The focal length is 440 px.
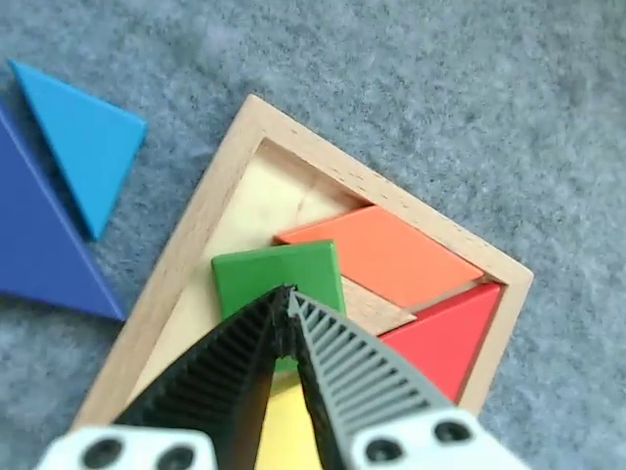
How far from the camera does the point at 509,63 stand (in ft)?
0.554

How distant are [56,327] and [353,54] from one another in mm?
121

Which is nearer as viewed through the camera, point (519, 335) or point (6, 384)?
point (6, 384)

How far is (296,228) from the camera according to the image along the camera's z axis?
13.6cm

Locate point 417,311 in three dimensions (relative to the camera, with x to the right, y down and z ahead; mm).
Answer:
(35, 25, 148)

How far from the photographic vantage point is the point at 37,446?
0.116 metres

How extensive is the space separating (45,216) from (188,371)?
0.174 ft

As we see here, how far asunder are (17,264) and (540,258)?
0.175 metres

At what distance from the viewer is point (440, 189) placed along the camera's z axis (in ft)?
0.521

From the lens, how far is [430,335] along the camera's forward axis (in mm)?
146

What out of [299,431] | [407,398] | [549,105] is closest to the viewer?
[407,398]

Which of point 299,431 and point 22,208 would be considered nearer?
point 22,208

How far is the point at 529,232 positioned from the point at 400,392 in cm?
11.6

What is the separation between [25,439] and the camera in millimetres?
115

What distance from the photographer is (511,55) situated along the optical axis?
16.9cm

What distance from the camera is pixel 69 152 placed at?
110 mm

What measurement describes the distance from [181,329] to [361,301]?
5.5cm

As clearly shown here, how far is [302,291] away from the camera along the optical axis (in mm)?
128

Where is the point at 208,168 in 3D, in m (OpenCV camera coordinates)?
(-0.029, -0.019, 0.122)

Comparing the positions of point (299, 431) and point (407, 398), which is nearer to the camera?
point (407, 398)

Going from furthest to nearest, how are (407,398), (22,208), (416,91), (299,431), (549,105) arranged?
(549,105), (416,91), (299,431), (22,208), (407,398)

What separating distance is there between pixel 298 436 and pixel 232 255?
0.057 metres

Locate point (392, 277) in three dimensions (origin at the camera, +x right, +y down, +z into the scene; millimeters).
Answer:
(25, 13, 141)
